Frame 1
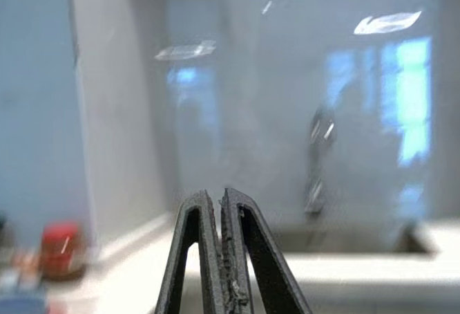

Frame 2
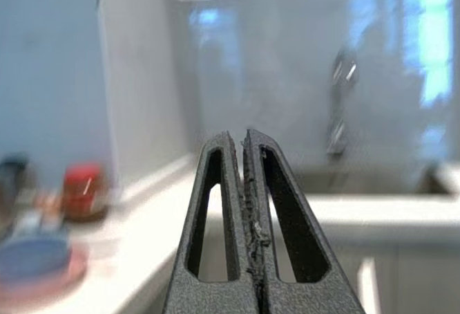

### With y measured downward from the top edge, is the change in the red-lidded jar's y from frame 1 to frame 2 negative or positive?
negative

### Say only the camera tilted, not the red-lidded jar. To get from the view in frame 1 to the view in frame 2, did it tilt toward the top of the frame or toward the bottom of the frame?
toward the bottom of the frame

